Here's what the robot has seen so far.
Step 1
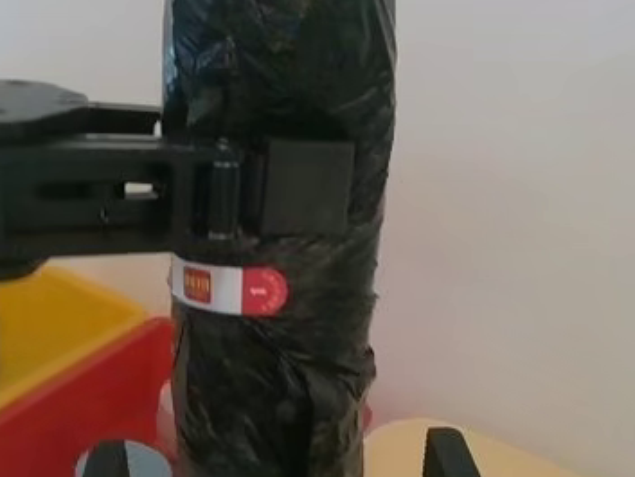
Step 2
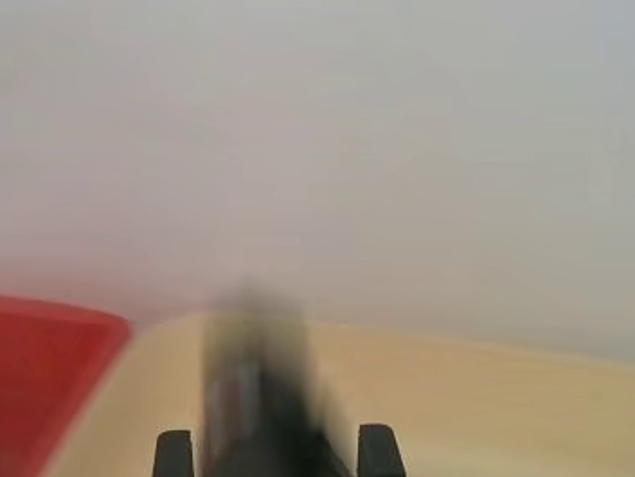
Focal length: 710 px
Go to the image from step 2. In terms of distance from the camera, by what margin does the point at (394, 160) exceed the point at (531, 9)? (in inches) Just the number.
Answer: 2.2
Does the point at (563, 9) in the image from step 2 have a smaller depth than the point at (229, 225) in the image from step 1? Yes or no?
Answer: No.
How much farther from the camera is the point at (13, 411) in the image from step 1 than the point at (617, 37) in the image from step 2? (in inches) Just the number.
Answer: 2.2
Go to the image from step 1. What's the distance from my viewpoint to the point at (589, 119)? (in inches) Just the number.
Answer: 17.6
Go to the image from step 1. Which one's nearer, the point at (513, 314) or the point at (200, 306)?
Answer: point at (200, 306)
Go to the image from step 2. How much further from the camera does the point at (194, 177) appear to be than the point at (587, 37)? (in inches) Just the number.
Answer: 3.9
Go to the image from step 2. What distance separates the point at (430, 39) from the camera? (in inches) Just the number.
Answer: 14.6
